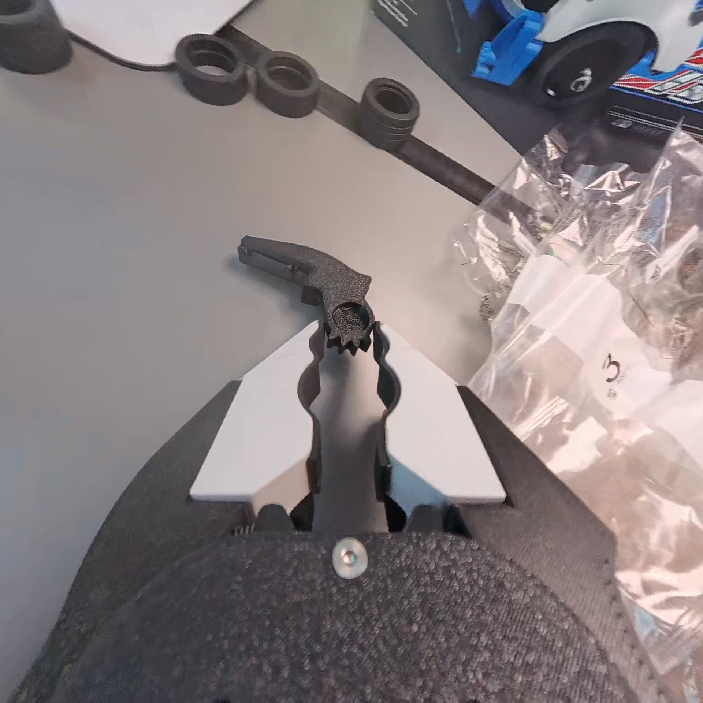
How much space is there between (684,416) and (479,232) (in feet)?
0.511

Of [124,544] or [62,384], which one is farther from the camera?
[62,384]

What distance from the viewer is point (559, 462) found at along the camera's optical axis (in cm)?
13.0

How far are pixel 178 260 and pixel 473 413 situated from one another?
162 mm

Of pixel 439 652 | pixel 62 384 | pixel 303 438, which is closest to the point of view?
pixel 439 652

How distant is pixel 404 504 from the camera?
7.5 cm

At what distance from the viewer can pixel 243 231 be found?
6.80 inches

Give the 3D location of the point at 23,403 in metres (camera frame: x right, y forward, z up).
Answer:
(-0.137, 0.123, -0.022)

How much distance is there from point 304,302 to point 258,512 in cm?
11.5

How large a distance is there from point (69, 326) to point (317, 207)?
0.146m

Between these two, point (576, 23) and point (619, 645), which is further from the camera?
point (576, 23)

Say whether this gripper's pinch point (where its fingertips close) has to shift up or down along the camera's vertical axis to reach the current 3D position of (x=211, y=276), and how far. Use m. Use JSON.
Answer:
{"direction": "up", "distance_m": 0.026}

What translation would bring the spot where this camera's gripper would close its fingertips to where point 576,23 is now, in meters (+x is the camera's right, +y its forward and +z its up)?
(0.149, 0.042, 0.202)

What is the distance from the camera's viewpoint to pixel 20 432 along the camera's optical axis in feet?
0.393

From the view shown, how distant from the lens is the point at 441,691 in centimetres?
3.7

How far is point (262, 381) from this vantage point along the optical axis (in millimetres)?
94

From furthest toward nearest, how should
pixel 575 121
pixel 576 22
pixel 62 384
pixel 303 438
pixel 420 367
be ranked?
pixel 575 121, pixel 576 22, pixel 62 384, pixel 420 367, pixel 303 438

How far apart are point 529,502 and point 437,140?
27.5cm

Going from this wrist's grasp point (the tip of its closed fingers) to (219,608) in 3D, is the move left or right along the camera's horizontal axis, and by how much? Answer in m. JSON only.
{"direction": "left", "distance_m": 0.020}

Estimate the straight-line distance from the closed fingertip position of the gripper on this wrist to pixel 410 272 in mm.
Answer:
70

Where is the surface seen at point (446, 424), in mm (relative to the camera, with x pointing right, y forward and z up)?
(26, 80, -20)

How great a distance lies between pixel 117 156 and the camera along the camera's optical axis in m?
0.165

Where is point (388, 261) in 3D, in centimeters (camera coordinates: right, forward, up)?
(2.4, 19.4, 5.9)

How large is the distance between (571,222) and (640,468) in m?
0.151

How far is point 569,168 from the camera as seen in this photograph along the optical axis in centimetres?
24.1

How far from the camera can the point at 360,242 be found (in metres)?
0.193

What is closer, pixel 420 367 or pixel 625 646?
pixel 625 646
